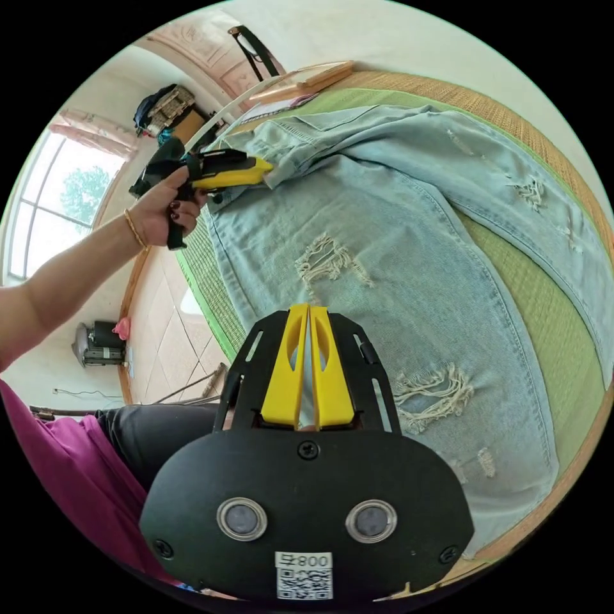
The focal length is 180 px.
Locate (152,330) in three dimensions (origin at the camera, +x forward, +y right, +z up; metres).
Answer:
(1.841, -2.109, -0.260)

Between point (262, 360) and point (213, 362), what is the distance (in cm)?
140.5

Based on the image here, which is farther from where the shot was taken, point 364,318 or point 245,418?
point 364,318

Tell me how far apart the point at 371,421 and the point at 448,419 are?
20.7cm

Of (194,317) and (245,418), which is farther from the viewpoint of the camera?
(194,317)

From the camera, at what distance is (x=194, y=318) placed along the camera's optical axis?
1.406 meters

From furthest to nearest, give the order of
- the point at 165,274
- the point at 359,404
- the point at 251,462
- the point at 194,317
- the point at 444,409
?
the point at 165,274
the point at 194,317
the point at 444,409
the point at 359,404
the point at 251,462

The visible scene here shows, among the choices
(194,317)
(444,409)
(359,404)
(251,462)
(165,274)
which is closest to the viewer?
(251,462)

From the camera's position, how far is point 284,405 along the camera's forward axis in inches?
2.45

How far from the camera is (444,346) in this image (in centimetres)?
18.1

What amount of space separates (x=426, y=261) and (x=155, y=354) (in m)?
2.678

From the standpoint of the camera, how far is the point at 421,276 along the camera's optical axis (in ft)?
0.649

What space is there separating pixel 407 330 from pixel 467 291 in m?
0.098

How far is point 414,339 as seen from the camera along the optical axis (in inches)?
7.64

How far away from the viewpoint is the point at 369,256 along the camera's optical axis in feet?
0.711

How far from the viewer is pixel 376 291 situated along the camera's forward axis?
212 mm

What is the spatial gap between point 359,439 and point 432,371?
0.635 feet

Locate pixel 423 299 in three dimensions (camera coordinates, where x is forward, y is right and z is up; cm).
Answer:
(19.3, 13.9, 1.4)

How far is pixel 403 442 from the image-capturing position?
0.147 ft

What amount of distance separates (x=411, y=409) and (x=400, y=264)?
183 mm

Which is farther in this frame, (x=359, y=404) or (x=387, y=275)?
(x=387, y=275)

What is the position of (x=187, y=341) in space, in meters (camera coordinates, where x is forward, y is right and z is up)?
(1.422, -1.141, -0.281)

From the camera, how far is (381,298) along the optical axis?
0.685 feet
